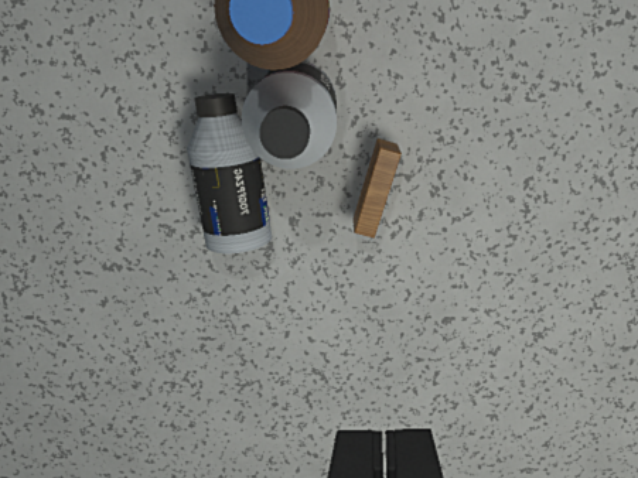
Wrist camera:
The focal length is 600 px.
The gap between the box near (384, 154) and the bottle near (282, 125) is 0.039 metres.
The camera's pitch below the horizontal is 69 degrees.
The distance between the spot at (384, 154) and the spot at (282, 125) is 0.124 metres.
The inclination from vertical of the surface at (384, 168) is 89 degrees.
